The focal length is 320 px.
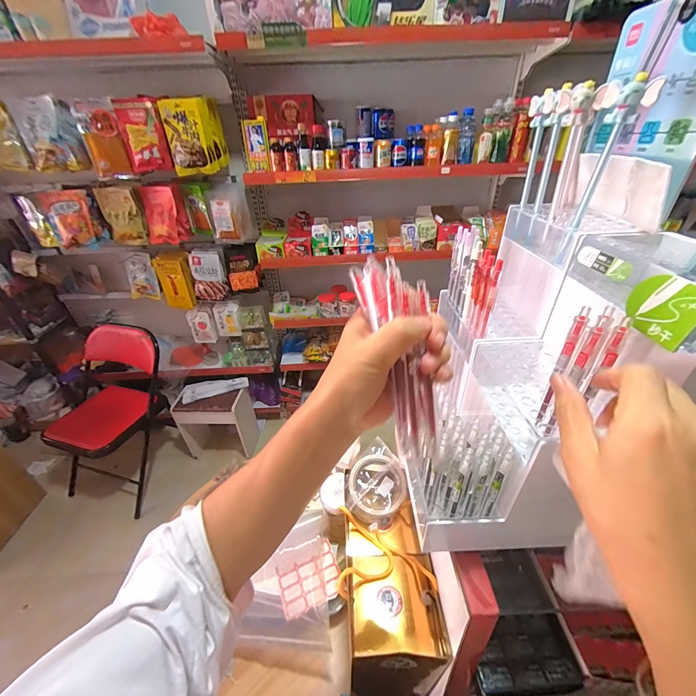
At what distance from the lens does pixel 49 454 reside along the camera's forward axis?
1.752 m

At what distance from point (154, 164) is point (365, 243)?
34.42 inches

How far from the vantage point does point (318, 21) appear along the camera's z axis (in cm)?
103.8

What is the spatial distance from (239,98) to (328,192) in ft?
1.722

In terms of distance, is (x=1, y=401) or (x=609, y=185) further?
(x=1, y=401)

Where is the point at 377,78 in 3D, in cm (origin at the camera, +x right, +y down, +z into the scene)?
(13.0, -117.7, 137.9)

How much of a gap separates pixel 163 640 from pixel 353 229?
1.432 meters

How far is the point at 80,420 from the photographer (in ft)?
4.545

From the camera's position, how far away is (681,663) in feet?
0.503

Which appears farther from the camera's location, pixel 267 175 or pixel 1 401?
pixel 1 401

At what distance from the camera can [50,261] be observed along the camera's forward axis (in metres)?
1.462

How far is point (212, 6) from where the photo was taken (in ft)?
3.422

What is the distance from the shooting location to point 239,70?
4.063ft

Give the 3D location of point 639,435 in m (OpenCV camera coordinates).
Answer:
(0.161, 0.048, 0.174)

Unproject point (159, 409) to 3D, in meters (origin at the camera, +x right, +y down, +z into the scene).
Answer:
(-0.899, 0.292, 1.510)

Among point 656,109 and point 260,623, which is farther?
point 260,623

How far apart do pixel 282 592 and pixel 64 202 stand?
1557 mm

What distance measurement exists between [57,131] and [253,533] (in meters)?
1.709

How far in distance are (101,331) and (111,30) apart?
1.136 m

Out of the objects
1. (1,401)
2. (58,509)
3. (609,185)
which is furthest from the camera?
(1,401)

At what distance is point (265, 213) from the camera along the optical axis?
1574mm

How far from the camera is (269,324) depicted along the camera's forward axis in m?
1.583

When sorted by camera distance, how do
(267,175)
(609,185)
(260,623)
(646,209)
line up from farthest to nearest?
(267,175), (260,623), (609,185), (646,209)
